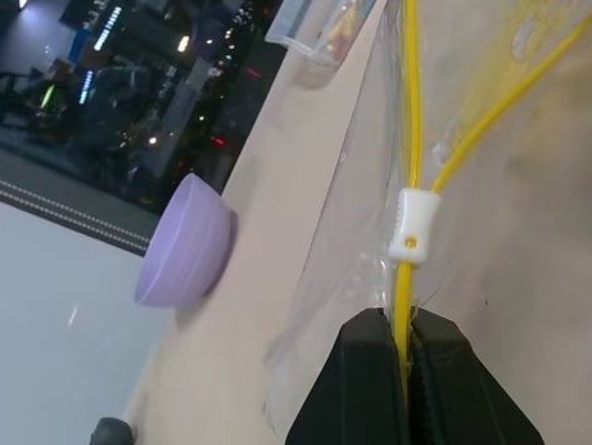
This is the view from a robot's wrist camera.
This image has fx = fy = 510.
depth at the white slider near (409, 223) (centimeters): 8.3
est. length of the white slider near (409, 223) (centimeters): 1.2
